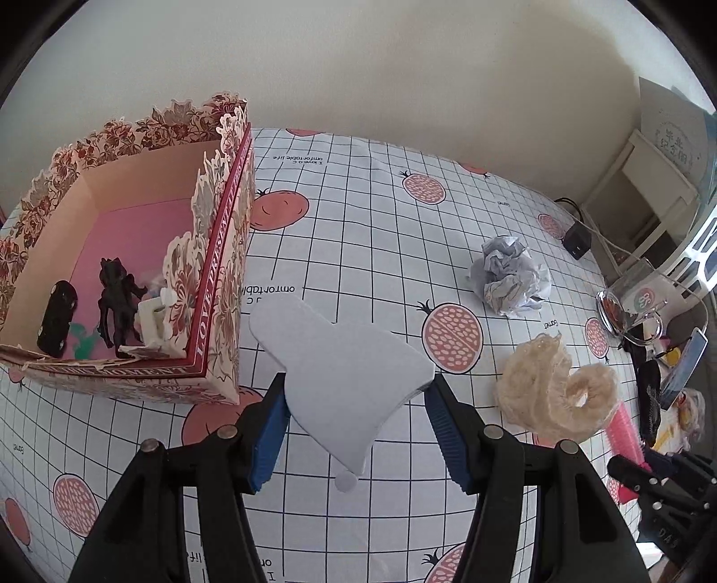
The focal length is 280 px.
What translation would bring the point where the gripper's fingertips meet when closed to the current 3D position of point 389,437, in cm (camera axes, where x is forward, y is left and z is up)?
(5.2, -2.4, -5.8)

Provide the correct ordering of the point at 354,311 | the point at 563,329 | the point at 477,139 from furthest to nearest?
the point at 477,139 > the point at 563,329 > the point at 354,311

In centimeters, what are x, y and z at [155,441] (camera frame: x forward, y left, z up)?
(6.3, 6.4, -4.3)

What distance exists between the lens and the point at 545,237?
1.183 ft

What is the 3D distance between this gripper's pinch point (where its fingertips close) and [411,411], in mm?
88

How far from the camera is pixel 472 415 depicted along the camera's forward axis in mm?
85

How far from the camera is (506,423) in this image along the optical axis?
0.200 meters

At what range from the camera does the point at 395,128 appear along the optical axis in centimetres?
42.0

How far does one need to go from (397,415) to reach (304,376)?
113mm

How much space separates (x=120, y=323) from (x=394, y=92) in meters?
0.493

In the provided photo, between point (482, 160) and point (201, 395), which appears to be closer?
point (201, 395)

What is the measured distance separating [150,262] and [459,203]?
0.380 m

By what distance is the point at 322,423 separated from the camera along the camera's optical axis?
9.6 cm

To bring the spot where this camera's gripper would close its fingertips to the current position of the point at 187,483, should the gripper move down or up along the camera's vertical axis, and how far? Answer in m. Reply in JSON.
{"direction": "down", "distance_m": 0.018}

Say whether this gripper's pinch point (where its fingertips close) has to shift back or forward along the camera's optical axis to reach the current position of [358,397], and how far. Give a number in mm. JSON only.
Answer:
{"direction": "back", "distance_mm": 30}

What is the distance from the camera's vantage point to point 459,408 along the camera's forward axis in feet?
0.291

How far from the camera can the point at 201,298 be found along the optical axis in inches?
4.48

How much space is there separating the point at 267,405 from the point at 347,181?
0.296 meters

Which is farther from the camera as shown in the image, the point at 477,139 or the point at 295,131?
the point at 477,139

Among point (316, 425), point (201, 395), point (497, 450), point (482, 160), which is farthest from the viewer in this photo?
point (482, 160)

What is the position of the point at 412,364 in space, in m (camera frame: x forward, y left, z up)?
(0.107, -0.022, -0.023)

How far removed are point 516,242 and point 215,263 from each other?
0.255m

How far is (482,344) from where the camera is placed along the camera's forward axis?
236 millimetres

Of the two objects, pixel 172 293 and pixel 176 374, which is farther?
pixel 176 374

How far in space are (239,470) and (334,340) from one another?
6.4 centimetres

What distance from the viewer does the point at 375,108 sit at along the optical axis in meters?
0.385

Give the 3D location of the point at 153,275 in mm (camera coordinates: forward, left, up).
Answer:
(202, 188, 30)
